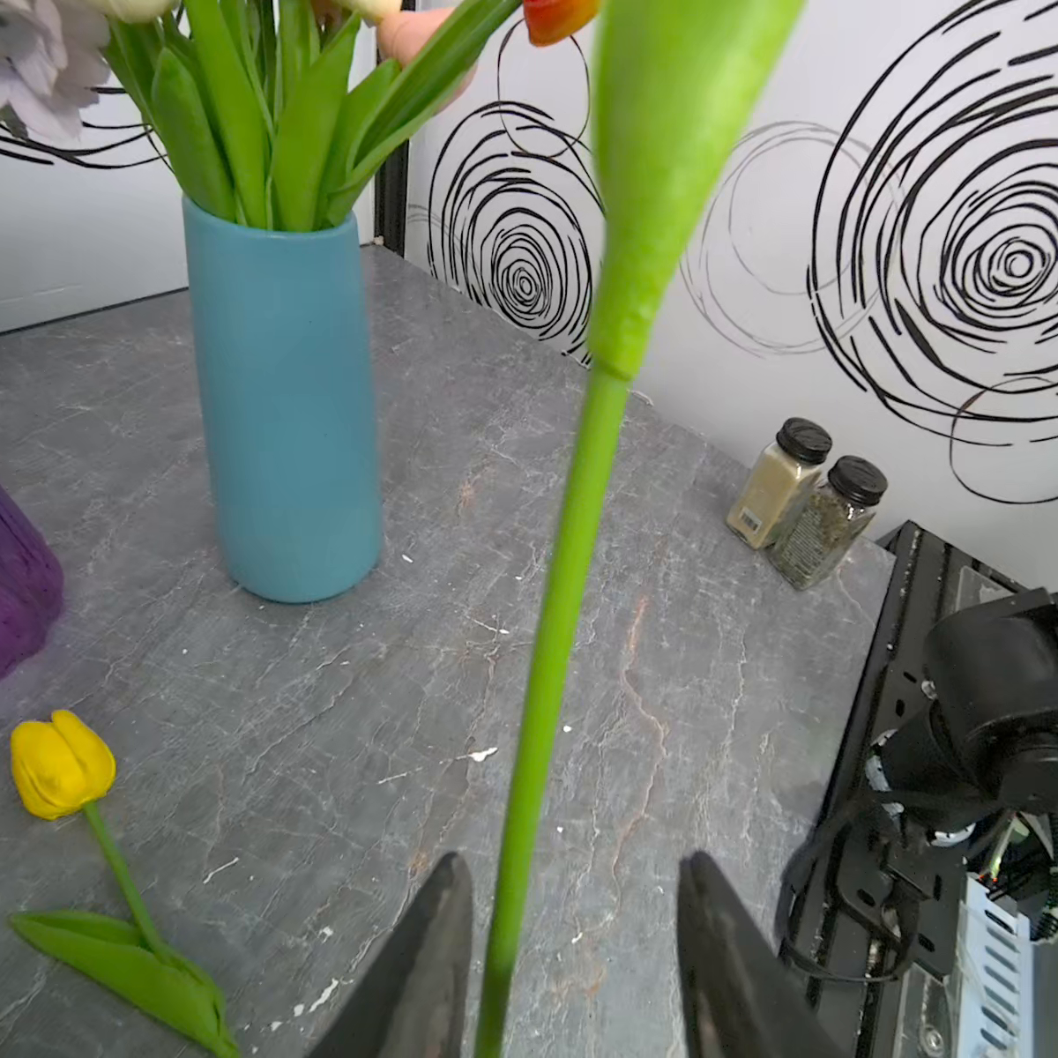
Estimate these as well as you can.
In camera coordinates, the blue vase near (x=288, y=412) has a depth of 11.7 inches.
